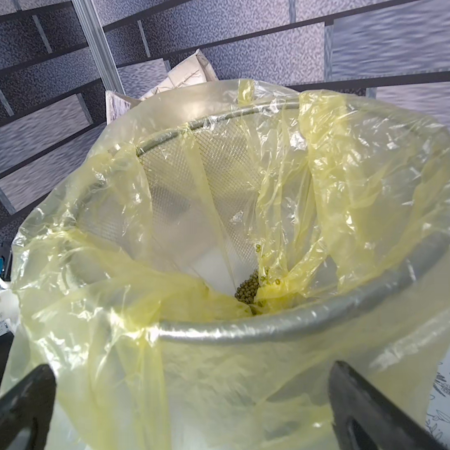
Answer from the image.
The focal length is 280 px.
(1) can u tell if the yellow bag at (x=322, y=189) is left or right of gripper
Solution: right
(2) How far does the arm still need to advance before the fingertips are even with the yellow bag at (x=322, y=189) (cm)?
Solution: 15.9 cm
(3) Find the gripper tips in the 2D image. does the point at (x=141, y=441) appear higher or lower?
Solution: lower
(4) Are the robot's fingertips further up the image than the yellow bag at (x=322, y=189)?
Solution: no
